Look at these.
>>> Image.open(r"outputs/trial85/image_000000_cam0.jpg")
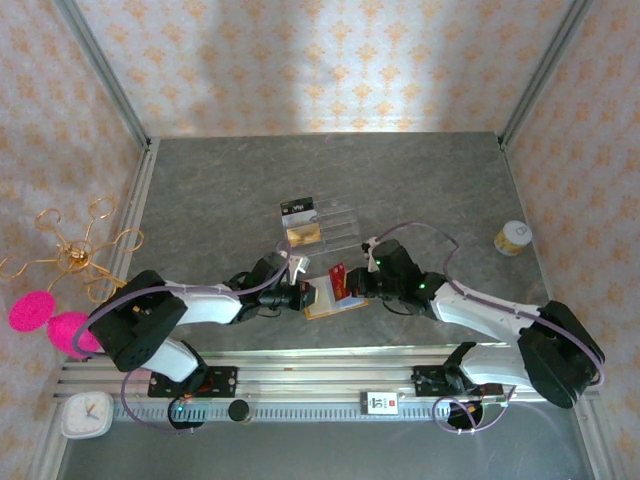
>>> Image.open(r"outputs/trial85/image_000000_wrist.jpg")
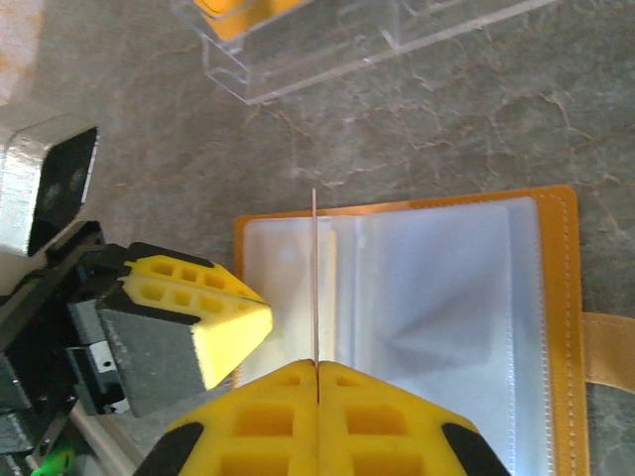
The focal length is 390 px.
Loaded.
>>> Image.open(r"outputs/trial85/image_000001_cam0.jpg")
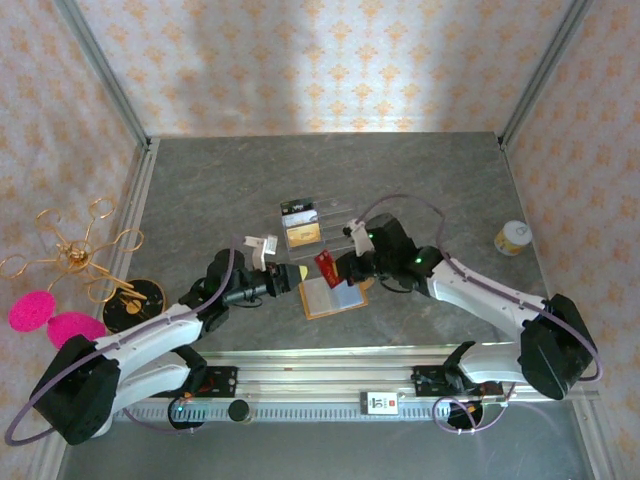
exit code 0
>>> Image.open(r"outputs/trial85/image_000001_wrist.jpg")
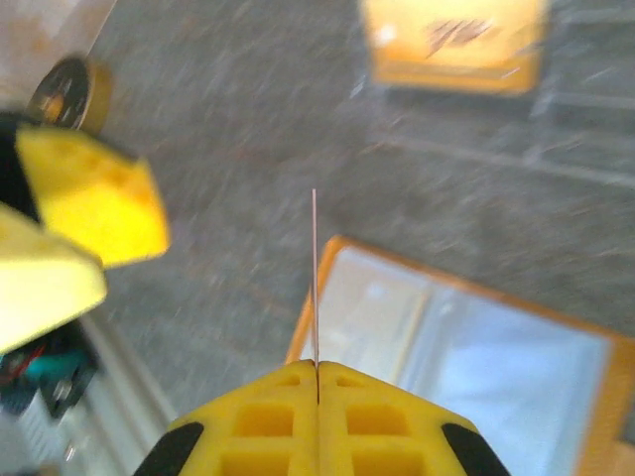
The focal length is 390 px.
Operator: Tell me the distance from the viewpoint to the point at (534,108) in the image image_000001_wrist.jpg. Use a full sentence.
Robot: The point at (534,108) in the image image_000001_wrist.jpg lies at roughly 20.5 centimeters from the camera.
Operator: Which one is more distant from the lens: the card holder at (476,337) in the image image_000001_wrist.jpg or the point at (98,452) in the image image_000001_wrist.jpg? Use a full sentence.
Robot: For the card holder at (476,337) in the image image_000001_wrist.jpg versus the point at (98,452) in the image image_000001_wrist.jpg, the deeper object is the point at (98,452) in the image image_000001_wrist.jpg.
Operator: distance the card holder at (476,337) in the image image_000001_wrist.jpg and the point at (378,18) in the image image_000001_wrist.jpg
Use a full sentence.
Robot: The segment joining the card holder at (476,337) in the image image_000001_wrist.jpg and the point at (378,18) in the image image_000001_wrist.jpg has a length of 17.0 centimeters.
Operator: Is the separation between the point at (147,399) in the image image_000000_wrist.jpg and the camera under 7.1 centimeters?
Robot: No.
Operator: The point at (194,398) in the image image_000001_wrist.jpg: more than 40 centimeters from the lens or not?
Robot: No.
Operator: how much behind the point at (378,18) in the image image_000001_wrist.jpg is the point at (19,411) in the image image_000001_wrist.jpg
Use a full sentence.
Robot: The point at (19,411) in the image image_000001_wrist.jpg is farther from the camera than the point at (378,18) in the image image_000001_wrist.jpg by 18.3 centimeters.
